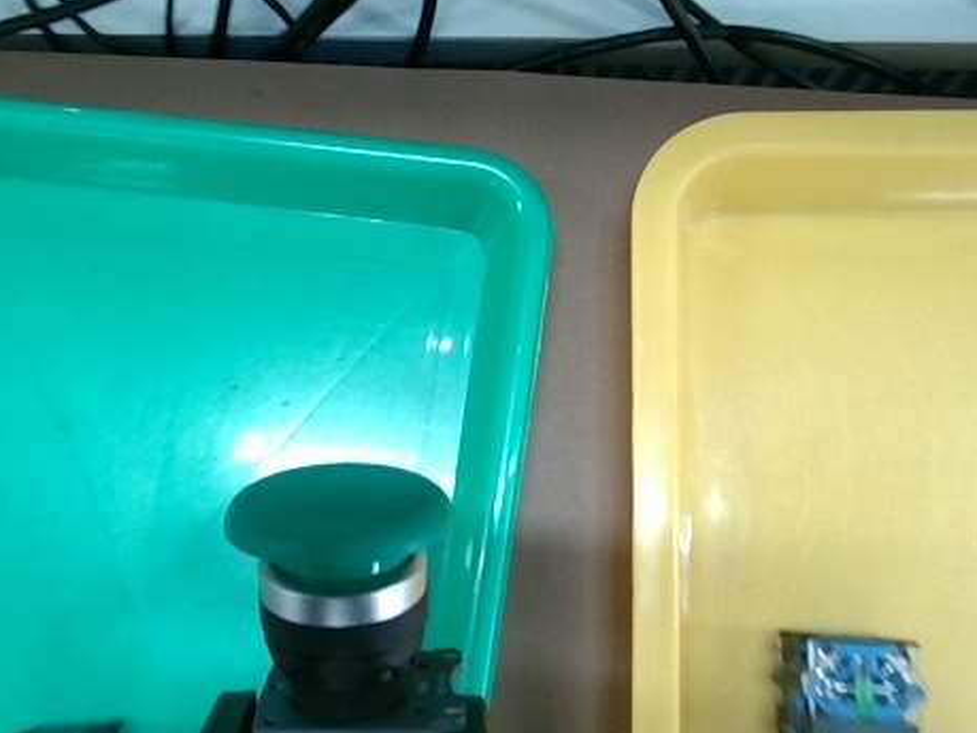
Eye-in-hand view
the green-capped button at <335, 527> width (cm) = 3.8
depth to the green-capped button at <335, 527> (cm) = 13.5
camera range to the yellow tray at <860, 282> (cm) = 29.2
the green tray at <94, 320> z distance from camera (cm) = 30.6
